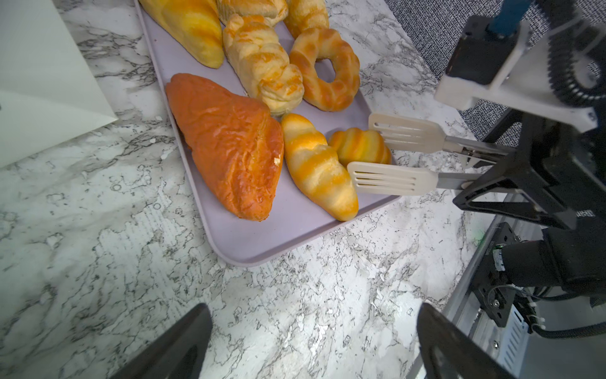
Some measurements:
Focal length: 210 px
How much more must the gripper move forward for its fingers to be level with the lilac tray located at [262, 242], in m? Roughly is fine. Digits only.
0.10
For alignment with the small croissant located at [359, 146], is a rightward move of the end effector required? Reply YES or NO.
YES
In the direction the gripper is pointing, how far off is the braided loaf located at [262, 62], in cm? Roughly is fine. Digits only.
19
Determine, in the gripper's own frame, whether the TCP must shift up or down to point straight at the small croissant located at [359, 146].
up
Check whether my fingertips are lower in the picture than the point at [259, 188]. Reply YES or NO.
YES
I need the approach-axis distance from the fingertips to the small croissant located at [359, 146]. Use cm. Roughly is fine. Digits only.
18
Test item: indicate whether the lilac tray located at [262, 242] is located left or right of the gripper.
left
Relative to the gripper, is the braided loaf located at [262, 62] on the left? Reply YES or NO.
YES
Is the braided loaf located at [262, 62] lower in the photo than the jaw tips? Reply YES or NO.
NO
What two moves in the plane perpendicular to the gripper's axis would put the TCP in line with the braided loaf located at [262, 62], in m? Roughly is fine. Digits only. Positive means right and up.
[-0.05, 0.10]
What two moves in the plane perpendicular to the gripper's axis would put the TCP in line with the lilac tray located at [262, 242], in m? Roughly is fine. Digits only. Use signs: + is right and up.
[-0.05, -0.04]
